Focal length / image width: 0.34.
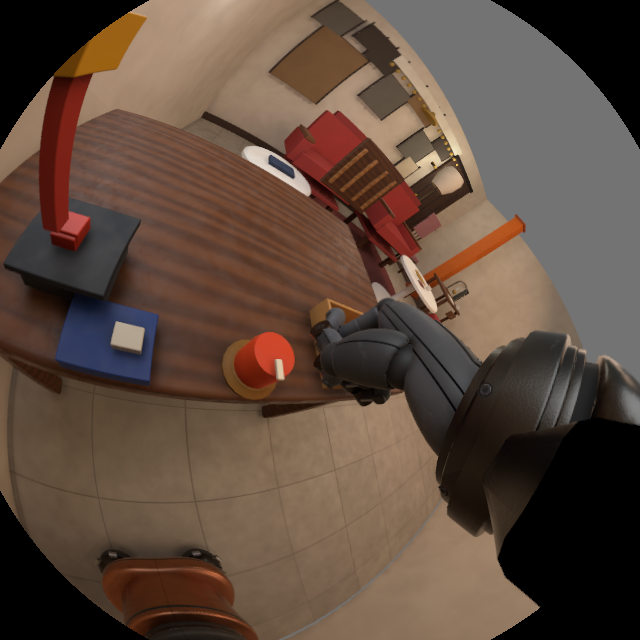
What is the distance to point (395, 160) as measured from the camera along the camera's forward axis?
11.593ft

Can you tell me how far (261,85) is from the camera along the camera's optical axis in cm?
192.3

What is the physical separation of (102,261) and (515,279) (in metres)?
6.17

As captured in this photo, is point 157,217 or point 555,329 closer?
point 157,217

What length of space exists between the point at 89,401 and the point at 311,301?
1.00m

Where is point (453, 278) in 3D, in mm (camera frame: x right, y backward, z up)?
(3552, -4999, 1104)

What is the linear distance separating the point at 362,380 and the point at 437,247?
22.043ft

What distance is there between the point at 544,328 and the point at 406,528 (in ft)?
15.95

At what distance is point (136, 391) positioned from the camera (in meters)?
0.20

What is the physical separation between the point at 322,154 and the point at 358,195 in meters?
1.61

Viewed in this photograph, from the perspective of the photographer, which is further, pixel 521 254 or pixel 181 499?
pixel 521 254

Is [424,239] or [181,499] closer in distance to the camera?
[181,499]

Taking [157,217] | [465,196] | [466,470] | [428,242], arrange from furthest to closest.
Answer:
[428,242], [465,196], [157,217], [466,470]

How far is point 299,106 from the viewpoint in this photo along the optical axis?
2402 millimetres

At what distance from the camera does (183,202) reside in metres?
0.37

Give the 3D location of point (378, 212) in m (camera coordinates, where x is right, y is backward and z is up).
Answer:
(0.855, -2.854, 1.572)

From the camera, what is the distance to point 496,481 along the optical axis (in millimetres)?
16

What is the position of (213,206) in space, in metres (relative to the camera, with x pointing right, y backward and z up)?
(-0.254, -0.431, 0.271)

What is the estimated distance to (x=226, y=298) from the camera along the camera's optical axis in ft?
1.18

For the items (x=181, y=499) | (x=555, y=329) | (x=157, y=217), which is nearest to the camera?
(x=157, y=217)

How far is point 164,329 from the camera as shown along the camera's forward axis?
0.26 meters

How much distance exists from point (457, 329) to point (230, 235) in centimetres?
561.1

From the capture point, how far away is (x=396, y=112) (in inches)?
100.53
